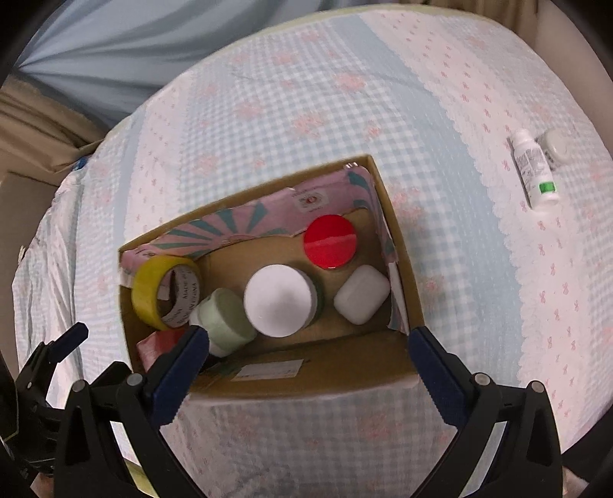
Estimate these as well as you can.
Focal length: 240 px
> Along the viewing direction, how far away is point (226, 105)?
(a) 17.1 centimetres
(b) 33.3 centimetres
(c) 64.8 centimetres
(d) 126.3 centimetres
(b) 33.3 centimetres
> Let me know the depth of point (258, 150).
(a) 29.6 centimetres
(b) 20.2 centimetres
(a) 29.6 centimetres
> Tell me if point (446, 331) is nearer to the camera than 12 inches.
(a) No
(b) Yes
(b) Yes
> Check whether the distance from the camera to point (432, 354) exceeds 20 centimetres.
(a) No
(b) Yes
(a) No
